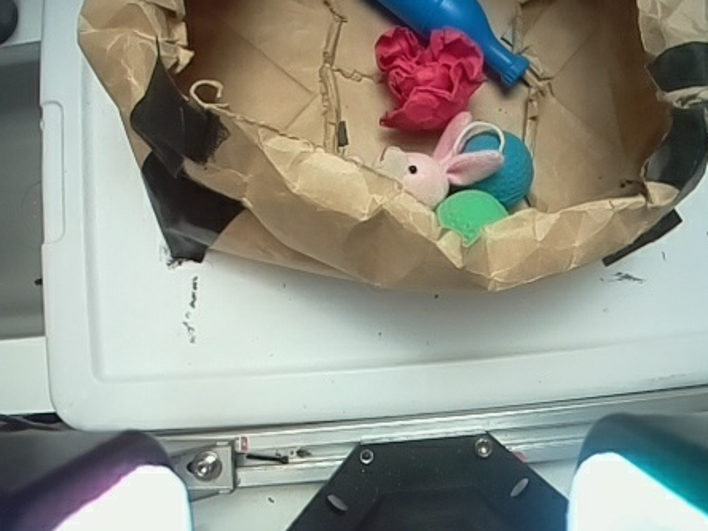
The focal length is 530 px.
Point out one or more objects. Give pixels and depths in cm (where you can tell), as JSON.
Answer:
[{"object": "smooth bright-blue plastic bottle", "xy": [436, 0]}, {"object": "crumpled brown paper basin", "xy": [354, 230]}, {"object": "red crinkled wad", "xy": [429, 75], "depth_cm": 26.4}]

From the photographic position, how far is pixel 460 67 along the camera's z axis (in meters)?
0.265

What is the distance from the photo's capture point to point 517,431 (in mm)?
287

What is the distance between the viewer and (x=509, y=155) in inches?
10.21

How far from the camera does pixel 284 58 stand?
11.73 inches

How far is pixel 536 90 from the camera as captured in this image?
293mm

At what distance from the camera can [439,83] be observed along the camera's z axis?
0.265m

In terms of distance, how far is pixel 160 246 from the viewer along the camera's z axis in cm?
30.5
